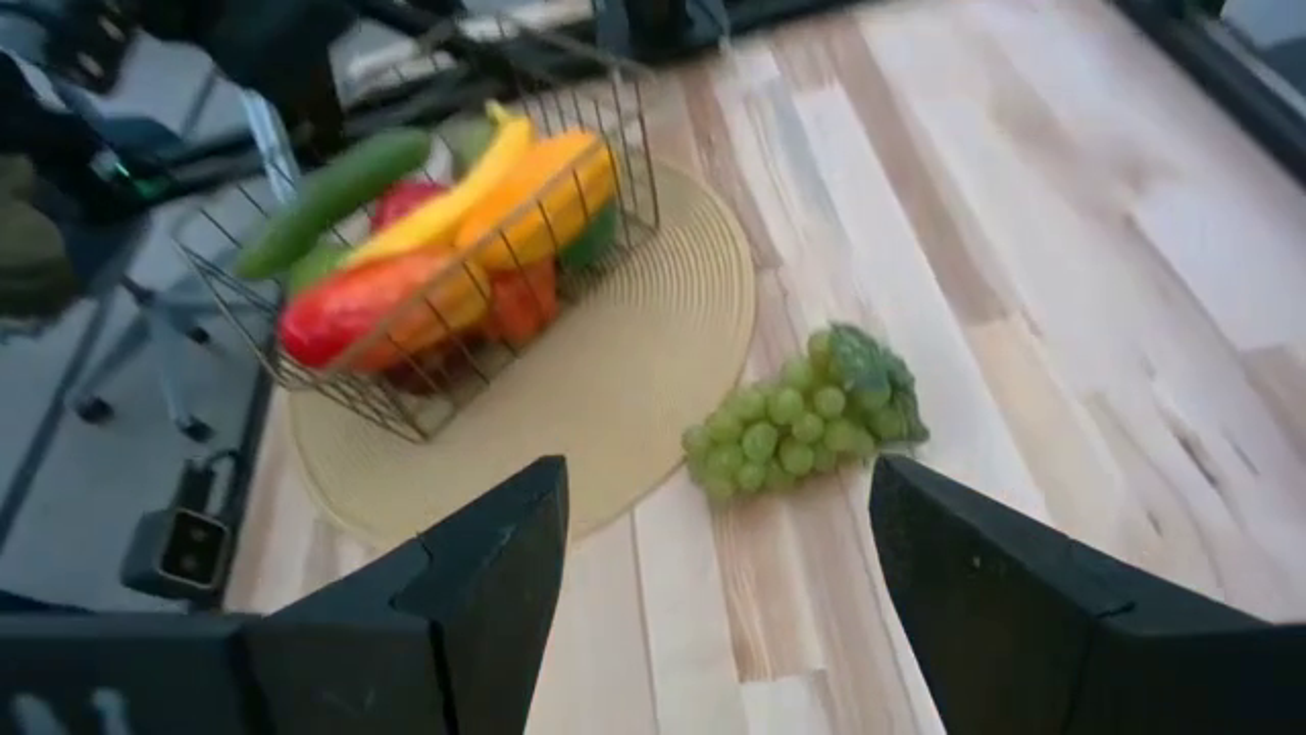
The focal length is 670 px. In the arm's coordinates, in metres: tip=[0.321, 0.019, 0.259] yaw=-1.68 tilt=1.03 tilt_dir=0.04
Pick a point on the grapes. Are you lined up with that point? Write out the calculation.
Grapes: pixel (807, 423)
Spot straight below the gripper: below the image
Offset right in the image: about 0.018 m
Offset up in the image: about 0.141 m
Image right, in the arm's axes = (cos(yaw), sin(yaw)) = (cos(-1.68), sin(-1.68)) = (-0.109, -0.994)
Image up, in the arm's axes = (-sin(yaw), cos(yaw)) = (0.994, -0.109)
Move = offset right * image right + offset up * image up = 0.018 * (-0.109, -0.994) + 0.141 * (0.994, -0.109) = (0.138, -0.033) m
Goal = tip + move = (0.321, 0.019) + (0.138, -0.033) = (0.459, -0.014) m
Length of the move = sqrt(0.138^2 + (-0.033)^2) = 0.142 m
Lined up (within 0.02 m)? 0.142 >= 0.02, so no
